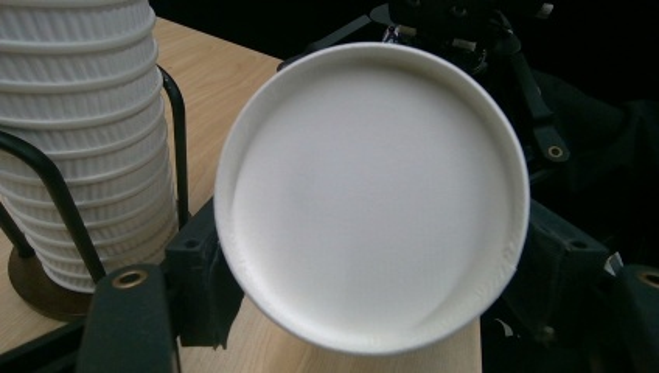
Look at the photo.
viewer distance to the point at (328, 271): 7 cm.
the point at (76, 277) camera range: 19 cm.
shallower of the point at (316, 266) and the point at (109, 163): The point at (316, 266).
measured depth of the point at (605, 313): 6 cm.
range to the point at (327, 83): 7 cm.
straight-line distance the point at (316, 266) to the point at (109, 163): 13 cm.
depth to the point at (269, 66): 51 cm.
